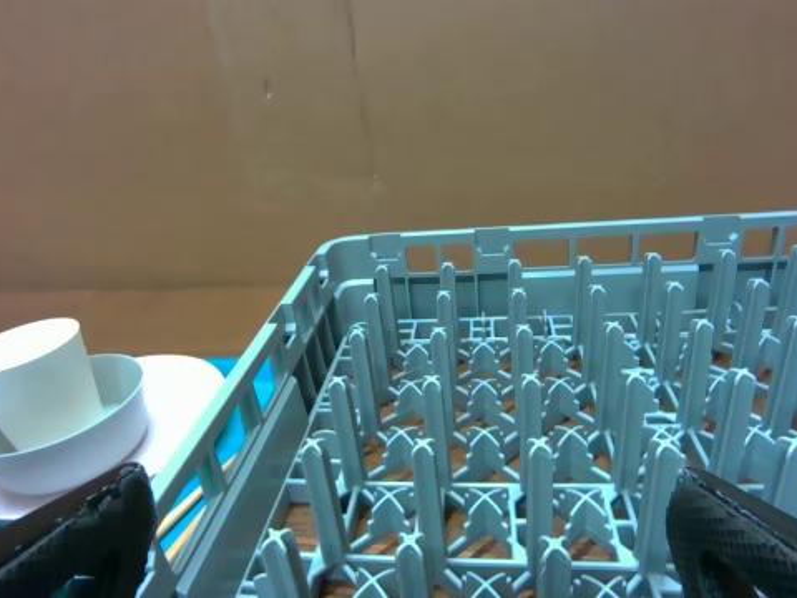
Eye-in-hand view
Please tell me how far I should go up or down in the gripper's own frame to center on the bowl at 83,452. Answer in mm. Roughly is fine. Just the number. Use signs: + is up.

-164

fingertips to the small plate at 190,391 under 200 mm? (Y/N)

N

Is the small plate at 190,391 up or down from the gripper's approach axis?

down

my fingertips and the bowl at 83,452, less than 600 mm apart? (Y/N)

Y

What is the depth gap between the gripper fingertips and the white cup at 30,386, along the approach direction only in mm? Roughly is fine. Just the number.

223

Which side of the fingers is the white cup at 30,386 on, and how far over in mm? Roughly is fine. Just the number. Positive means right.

-251

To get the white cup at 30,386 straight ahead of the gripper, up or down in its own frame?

down

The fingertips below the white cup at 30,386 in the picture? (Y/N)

Y

